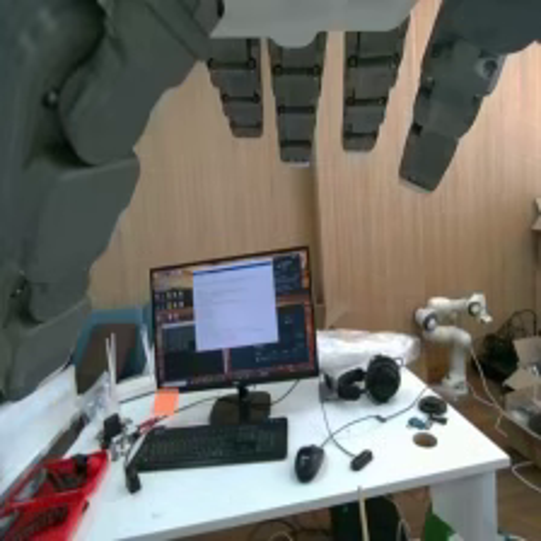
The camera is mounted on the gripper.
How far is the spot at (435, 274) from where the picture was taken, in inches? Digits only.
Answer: 106.4
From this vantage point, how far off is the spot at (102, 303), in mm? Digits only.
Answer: 2589
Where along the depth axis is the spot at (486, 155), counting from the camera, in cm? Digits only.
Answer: 271.7
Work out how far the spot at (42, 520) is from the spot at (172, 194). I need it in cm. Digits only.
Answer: 206.9
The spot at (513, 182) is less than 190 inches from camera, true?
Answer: yes
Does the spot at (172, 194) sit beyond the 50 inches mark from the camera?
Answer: yes
